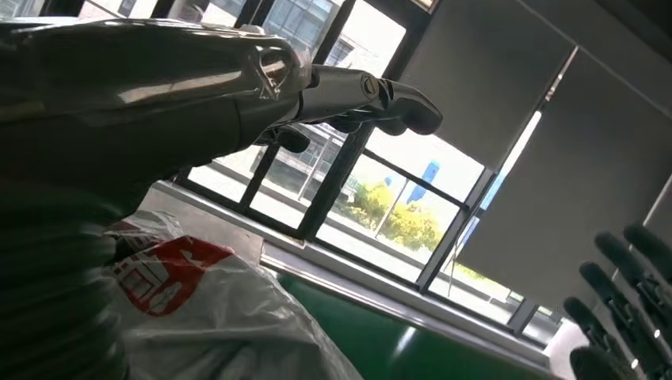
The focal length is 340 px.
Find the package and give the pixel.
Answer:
(198, 309)

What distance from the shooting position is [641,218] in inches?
96.72
